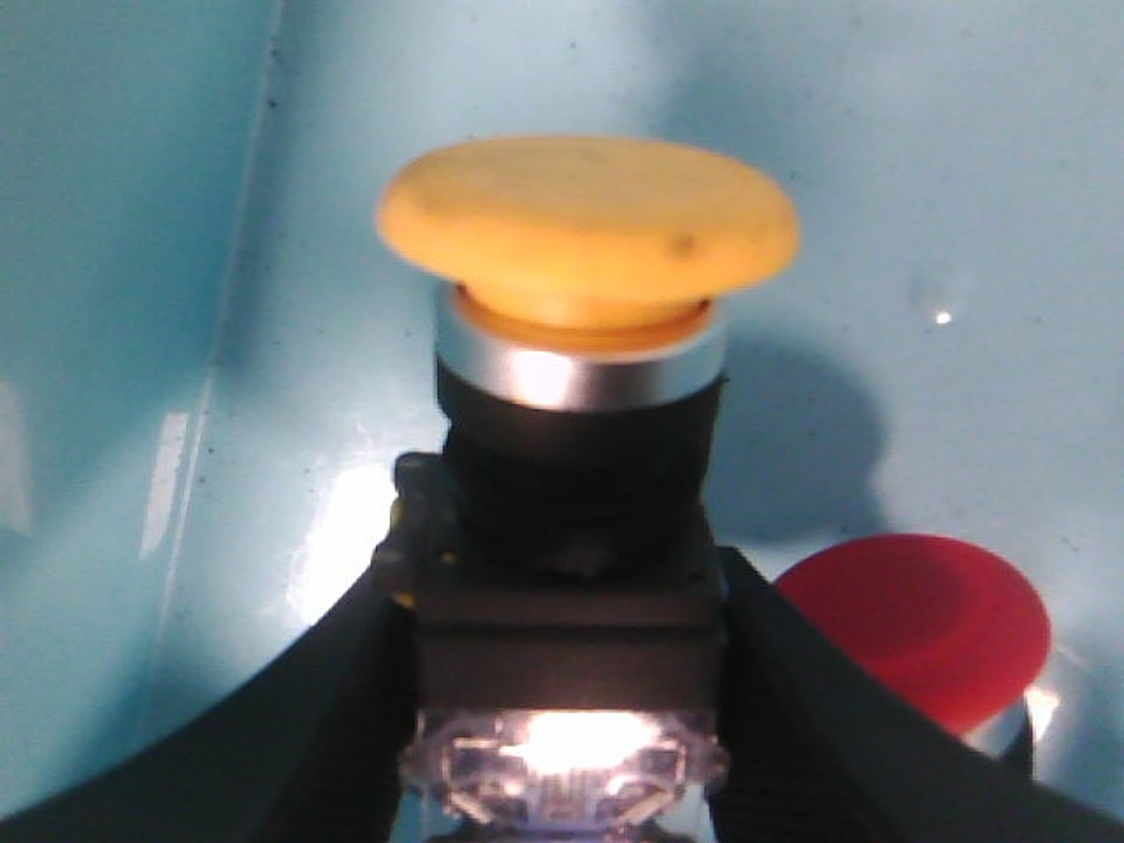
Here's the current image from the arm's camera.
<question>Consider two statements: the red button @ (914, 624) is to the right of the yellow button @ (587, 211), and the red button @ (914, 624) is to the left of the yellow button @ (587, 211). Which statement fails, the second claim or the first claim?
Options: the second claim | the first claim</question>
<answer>the second claim</answer>
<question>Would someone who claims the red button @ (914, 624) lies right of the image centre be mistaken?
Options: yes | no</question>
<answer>no</answer>
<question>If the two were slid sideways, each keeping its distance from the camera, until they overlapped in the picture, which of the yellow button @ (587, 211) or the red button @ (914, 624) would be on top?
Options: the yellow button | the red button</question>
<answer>the yellow button</answer>
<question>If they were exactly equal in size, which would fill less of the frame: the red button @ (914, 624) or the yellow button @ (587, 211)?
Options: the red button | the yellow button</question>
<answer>the red button</answer>
